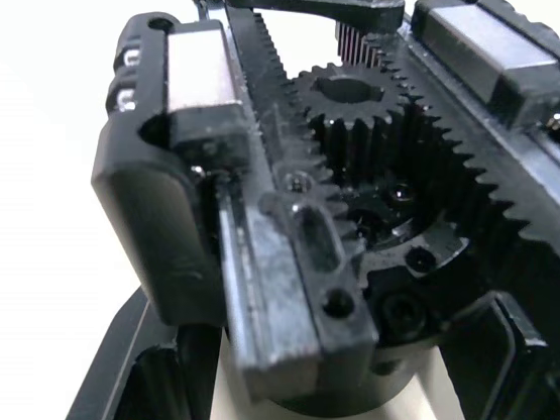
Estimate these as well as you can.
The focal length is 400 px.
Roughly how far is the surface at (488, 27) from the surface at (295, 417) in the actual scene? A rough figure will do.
84 mm
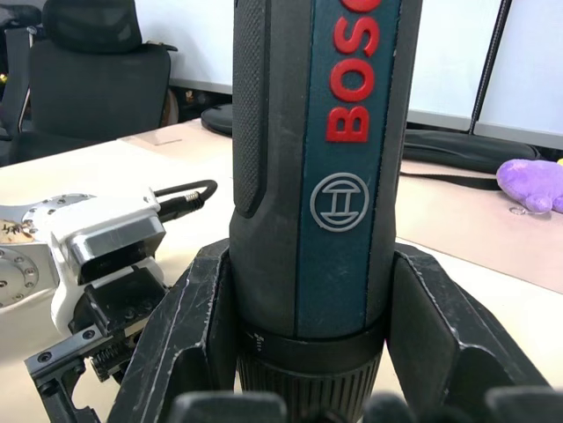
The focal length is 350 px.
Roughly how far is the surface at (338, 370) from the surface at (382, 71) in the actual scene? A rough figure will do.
60 mm
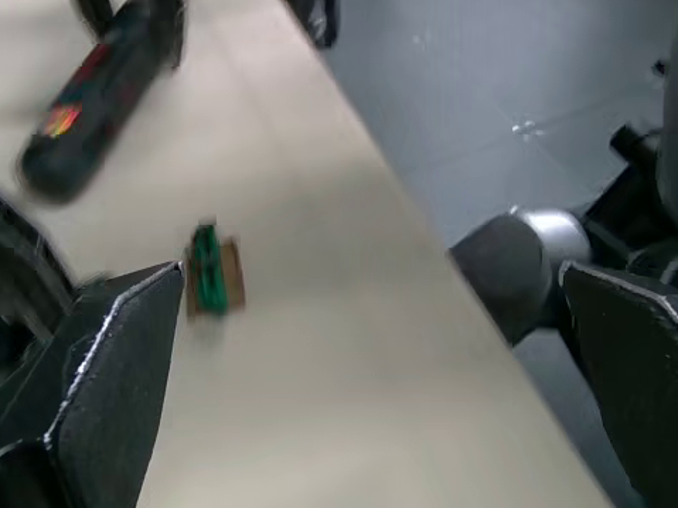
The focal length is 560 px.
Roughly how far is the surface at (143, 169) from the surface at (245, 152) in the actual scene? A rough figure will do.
58 mm
